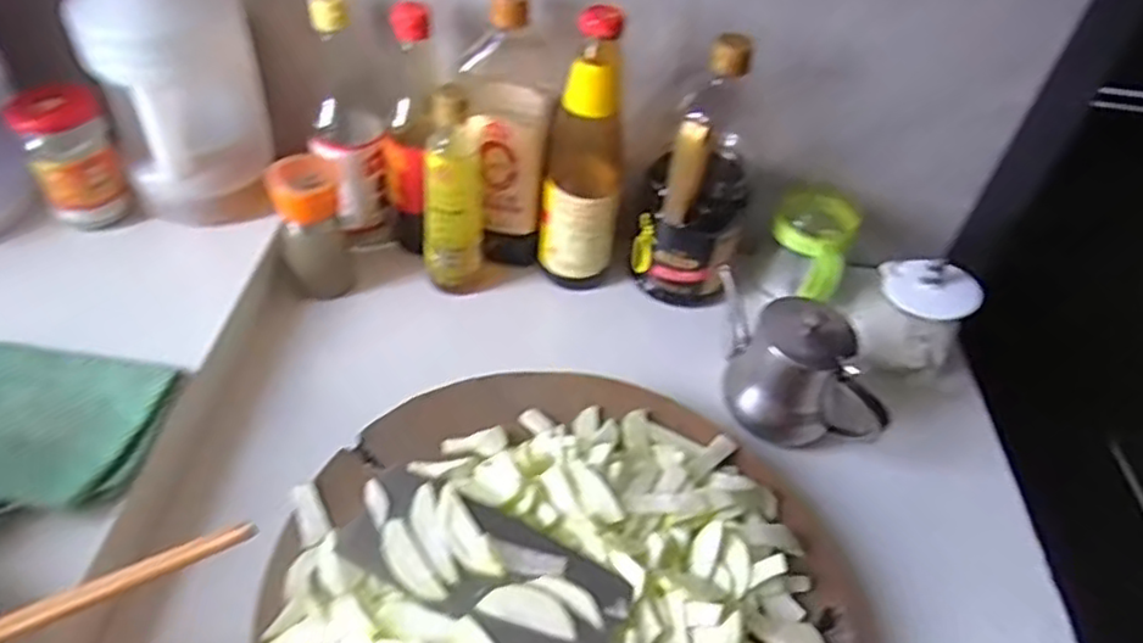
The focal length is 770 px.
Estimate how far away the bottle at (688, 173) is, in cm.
72.3
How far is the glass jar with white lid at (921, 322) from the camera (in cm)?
73.0
